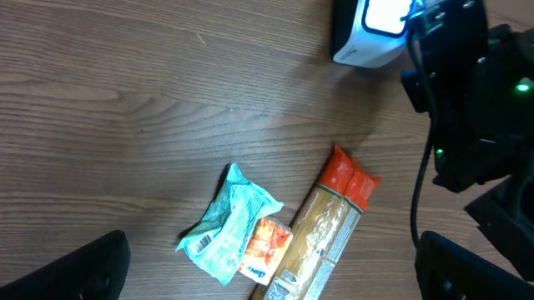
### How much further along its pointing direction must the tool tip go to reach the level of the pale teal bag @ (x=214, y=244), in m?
About 0.171 metres.

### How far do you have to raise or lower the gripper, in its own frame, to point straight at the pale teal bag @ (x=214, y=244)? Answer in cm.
Down by 17.1 centimetres.

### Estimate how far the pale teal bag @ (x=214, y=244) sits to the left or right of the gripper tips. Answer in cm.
Left by 6.5 centimetres.

